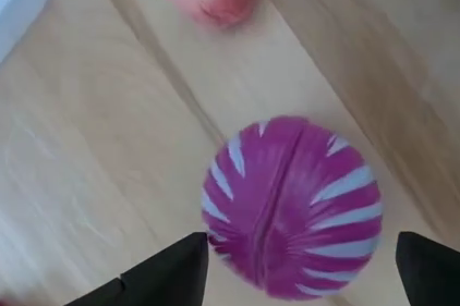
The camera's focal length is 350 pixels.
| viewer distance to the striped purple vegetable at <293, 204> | 9 centimeters |
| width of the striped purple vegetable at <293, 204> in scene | 5 centimeters |
